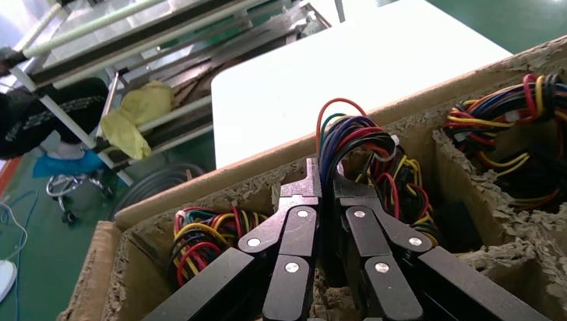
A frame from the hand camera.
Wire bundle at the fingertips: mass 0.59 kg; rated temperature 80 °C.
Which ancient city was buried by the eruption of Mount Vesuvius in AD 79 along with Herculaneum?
Pompeii
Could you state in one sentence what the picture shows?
The picture shows a robotic gripper at a bundle of coloured cables above a compartmented box in what looks like a workshop.
In terms of depth, which comes first from the camera: the white tabletop at (342, 79) or point (139, 287)?
point (139, 287)
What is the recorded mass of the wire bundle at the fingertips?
The recorded mass of the wire bundle is 0.59 kg.
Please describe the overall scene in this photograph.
A dark two-fingered gripper reaches into a divided cardboard box containing bundles of multicoloured wires, and one bundle is at its fingertips. A white surface lies just beyond the box. In the background there are a metal frame, a yellow cloth and a green floor.
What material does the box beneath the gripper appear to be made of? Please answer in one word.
Cardboard
